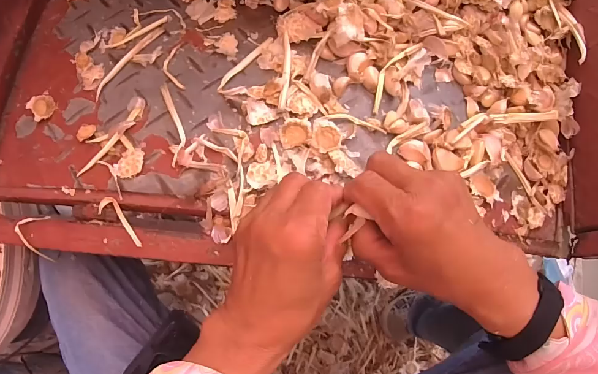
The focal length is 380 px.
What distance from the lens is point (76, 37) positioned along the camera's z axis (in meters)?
0.328

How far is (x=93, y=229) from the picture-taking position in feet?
0.916

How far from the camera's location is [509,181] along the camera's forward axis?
347mm

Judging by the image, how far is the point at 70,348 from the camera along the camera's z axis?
1.023ft

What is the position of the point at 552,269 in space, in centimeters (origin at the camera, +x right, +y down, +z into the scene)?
(56.0, 14.9, 67.1)

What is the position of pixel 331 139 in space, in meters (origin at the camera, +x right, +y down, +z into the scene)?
(0.028, -0.040, 0.317)

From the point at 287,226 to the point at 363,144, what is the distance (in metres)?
0.157

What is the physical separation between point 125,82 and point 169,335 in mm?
234

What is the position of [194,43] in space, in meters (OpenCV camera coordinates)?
(-0.098, -0.145, 0.343)

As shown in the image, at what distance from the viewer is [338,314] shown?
23.91 inches

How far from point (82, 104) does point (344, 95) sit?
24.7 cm

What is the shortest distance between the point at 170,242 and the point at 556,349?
0.303 metres

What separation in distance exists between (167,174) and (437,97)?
10.65 inches

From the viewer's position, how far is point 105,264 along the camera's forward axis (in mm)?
356

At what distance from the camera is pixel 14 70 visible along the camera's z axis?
292mm

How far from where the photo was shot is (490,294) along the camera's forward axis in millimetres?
206

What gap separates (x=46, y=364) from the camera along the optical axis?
0.497m
